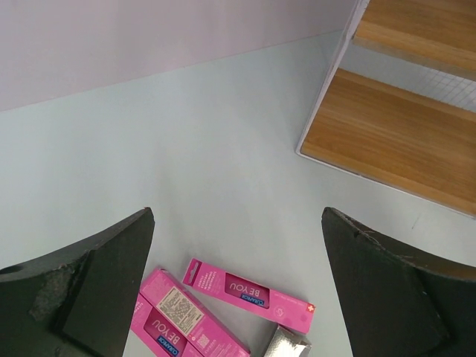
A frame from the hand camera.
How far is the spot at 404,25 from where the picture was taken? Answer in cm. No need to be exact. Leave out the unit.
26
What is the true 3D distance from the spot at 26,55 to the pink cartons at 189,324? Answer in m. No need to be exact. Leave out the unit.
0.44
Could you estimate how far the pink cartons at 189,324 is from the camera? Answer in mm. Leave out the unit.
365
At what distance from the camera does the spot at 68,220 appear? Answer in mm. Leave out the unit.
437
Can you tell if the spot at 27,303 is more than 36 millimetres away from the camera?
yes
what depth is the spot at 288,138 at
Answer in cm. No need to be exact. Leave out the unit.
49
